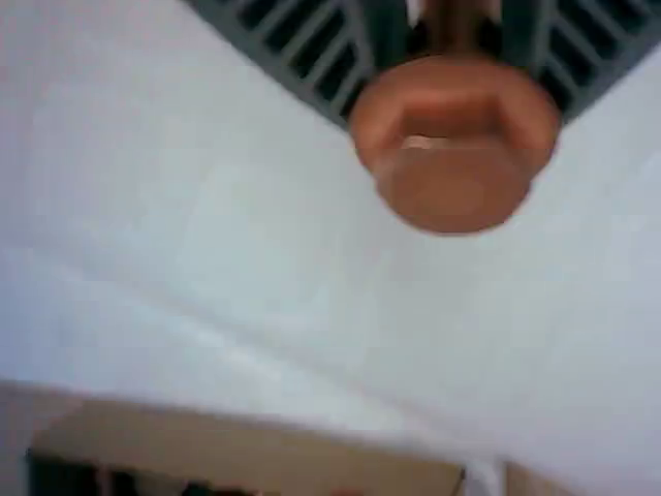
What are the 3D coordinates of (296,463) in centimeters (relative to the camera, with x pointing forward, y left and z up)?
(29.2, 2.1, -13.4)

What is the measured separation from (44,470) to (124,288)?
112 mm

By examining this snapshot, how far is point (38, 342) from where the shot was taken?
11.33 inches

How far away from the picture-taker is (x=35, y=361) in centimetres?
28.4

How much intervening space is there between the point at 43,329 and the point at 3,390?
40 mm

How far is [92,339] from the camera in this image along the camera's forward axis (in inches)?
11.59

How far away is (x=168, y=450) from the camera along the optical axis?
282 millimetres

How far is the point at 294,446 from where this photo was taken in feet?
0.97

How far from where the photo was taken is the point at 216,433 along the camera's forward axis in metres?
0.29

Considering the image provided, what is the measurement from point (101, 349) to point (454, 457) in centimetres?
23.8

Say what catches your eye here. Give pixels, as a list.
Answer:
- white sheet (208, 259)
- orange bolt (451, 155)

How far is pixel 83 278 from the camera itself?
30.6cm

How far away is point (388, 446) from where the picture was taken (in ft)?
1.00

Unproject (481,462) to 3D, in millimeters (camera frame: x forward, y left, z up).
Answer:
(312, -101, -142)

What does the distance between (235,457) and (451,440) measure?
0.14 metres
